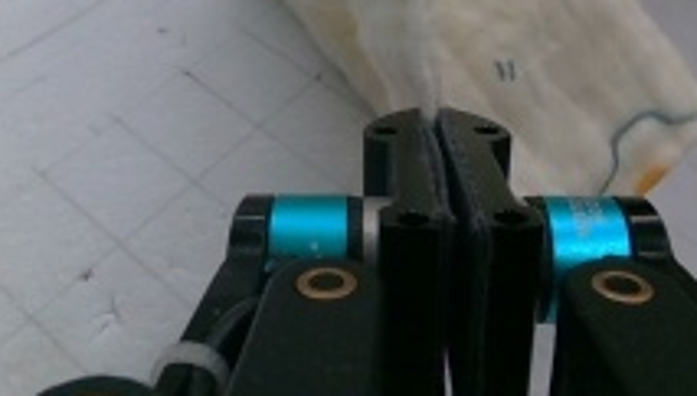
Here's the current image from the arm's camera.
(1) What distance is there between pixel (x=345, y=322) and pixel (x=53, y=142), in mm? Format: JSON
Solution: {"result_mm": 108}
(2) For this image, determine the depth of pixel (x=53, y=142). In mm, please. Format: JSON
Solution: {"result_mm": 151}
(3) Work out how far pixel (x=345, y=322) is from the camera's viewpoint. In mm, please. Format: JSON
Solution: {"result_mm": 66}
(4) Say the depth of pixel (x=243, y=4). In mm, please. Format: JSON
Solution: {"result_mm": 180}
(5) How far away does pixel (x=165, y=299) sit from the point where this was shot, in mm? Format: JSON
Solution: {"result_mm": 134}
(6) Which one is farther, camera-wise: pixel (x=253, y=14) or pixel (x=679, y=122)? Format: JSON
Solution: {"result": "pixel (x=253, y=14)"}
